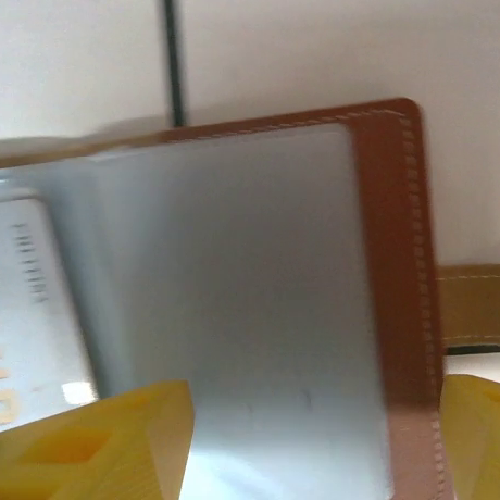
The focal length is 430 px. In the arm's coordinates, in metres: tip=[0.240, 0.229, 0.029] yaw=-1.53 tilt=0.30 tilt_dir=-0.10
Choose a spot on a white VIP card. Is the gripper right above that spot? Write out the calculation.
White VIP card: at (25, 372)
Where the gripper would land: (314, 386)
Error right in the image ≈ -0.065 m
Error up in the image ≈ 0.006 m
Image right, in the arm's axes = (cos(yaw), sin(yaw)) = (cos(-1.53), sin(-1.53)) = (0.041, -0.999)
Image up, in the arm's axes = (-sin(yaw), cos(yaw)) = (0.999, 0.041)
Move = error right × image right + error up × image up = -0.065 × (0.041, -0.999) + 0.006 × (0.999, 0.041) = (0.003, 0.065) m
Goal = tip + move = (0.240, 0.229) + (0.003, 0.065) = (0.243, 0.294) m
Distance to move = √(0.003² + 0.065²) = 0.065 m
Lined up (within 0.02 m)? 0.065 ≥ 0.02, so no
